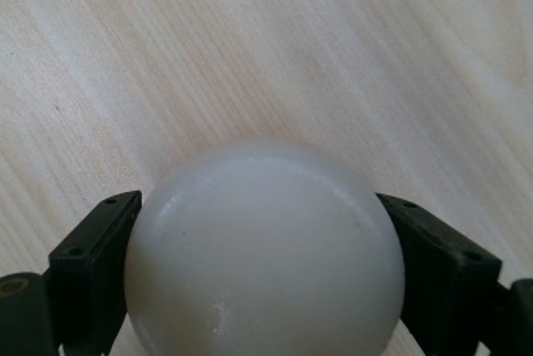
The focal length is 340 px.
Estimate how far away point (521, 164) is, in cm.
12.1
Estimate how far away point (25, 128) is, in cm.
12.6
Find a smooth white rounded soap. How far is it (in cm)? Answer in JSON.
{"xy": [265, 270], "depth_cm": 7.1}
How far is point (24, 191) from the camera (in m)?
0.129
